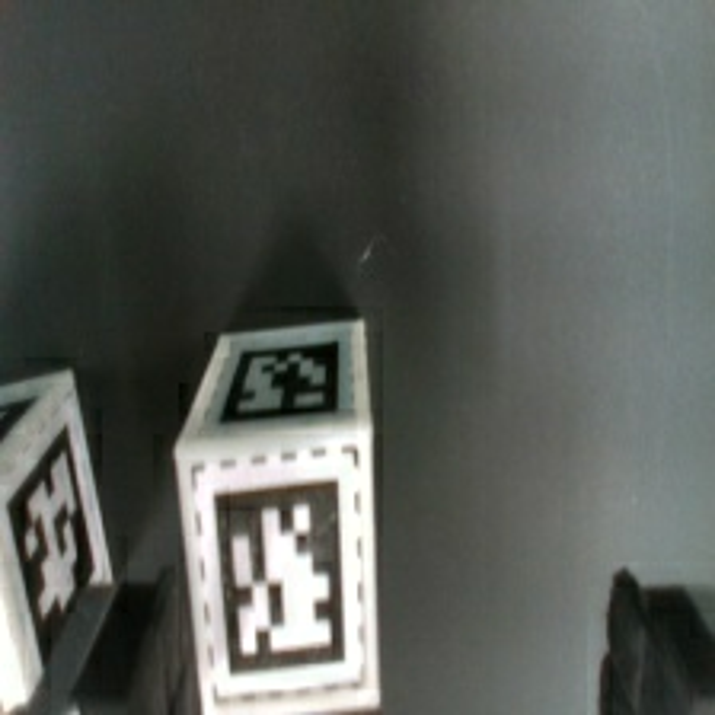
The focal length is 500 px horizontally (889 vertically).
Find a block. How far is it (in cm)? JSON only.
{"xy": [272, 451], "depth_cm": 7.9}
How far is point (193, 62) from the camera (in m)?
0.097
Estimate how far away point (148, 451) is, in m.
0.111
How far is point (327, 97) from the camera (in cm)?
9.9
